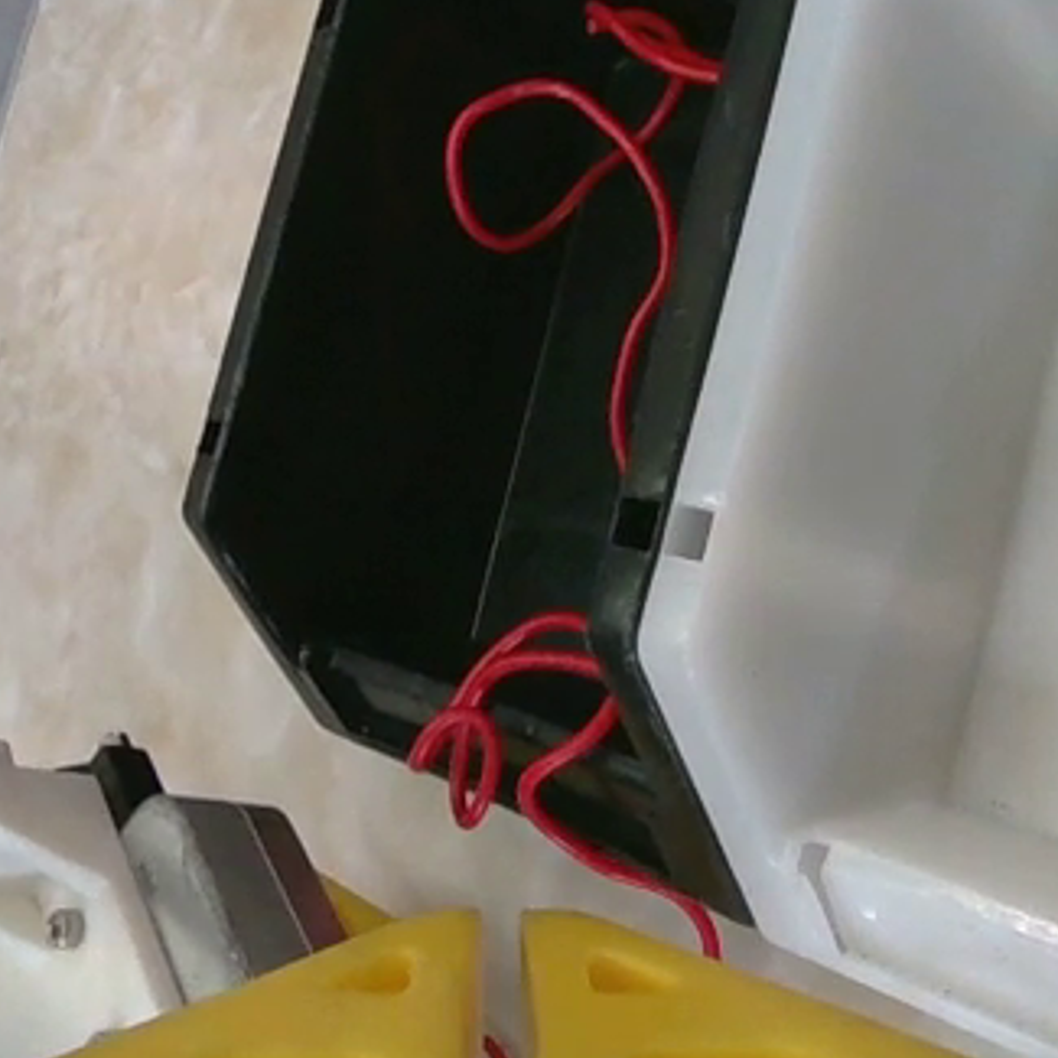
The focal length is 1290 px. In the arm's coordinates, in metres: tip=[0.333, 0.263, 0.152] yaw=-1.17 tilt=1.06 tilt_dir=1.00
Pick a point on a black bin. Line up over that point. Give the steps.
Black bin: pixel (431, 310)
Where the gripper would land: (1053, 960)
Gap right in the picture ~ -0.113 m
Gap up in the picture ~ 0.133 m
Picture right, in the arm's axes = (cos(yaw), sin(yaw)) = (cos(-1.17), sin(-1.17)) = (0.390, -0.921)
Picture up, in the arm's axes = (-sin(yaw), cos(yaw)) = (0.921, 0.390)
Move = gap right * picture right + gap up * picture up = -0.113 * (0.390, -0.921) + 0.133 * (0.921, 0.390) = (0.078, 0.156) m
New position = tip + move = (0.333, 0.263) + (0.078, 0.156) = (0.411, 0.419) m
Distance to move = sqrt(0.078**2 + 0.156**2) = 0.174 m
Lined up already (within 0.02 m)? 0.174 >= 0.02, so no
